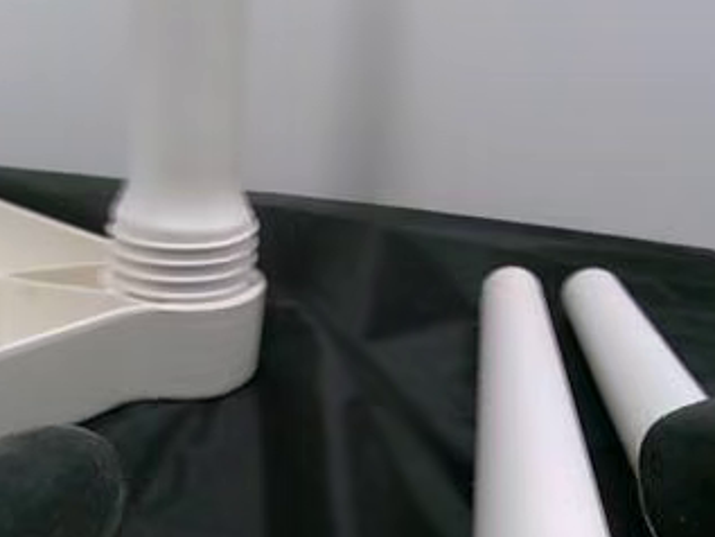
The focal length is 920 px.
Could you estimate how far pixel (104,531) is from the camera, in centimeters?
9.1 centimetres

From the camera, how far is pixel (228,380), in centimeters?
32.8 centimetres

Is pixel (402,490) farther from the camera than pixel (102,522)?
yes

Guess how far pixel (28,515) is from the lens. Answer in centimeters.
7.4 centimetres

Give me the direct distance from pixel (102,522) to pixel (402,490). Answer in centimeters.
18.6 centimetres

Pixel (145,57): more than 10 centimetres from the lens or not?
yes

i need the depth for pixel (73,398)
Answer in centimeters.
29.0 centimetres

